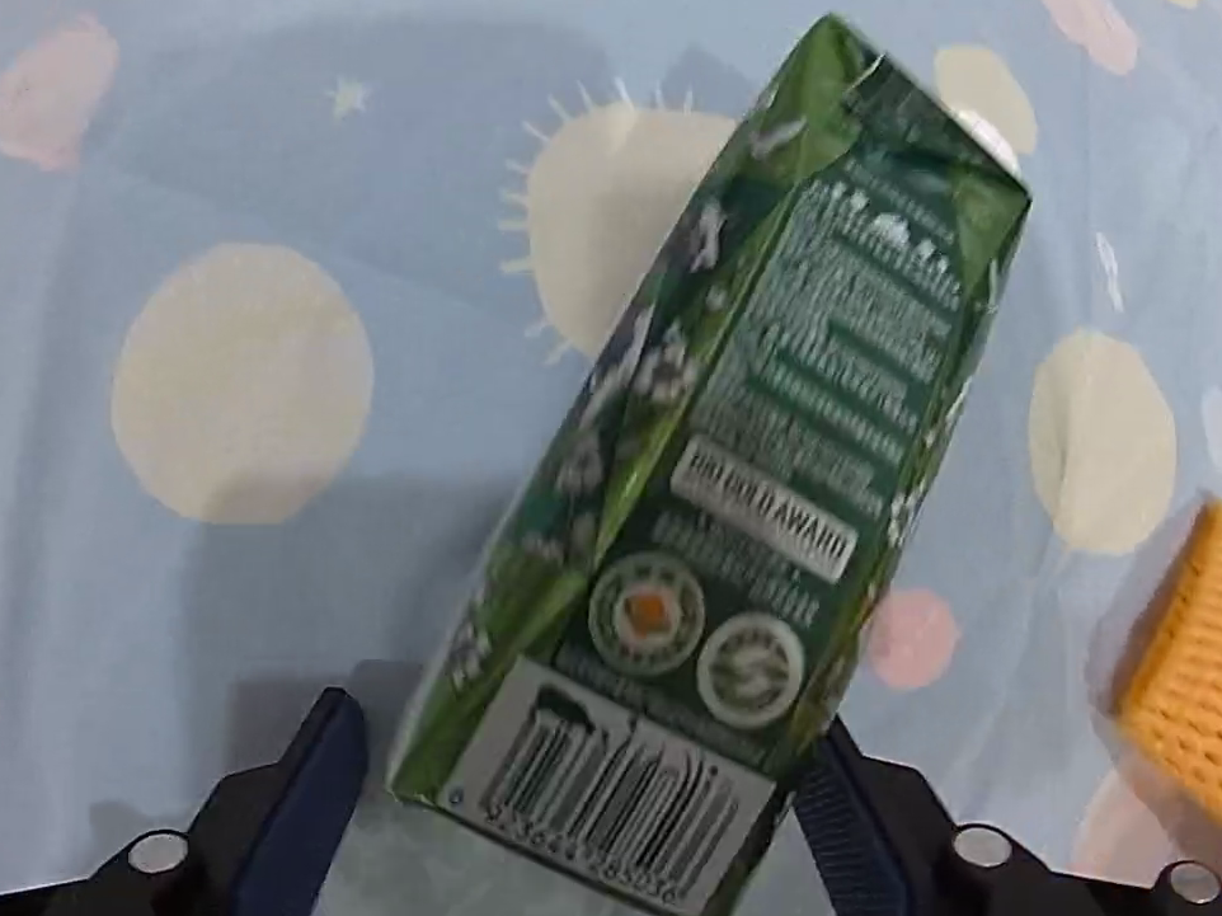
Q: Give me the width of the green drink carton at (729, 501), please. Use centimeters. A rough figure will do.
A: 5
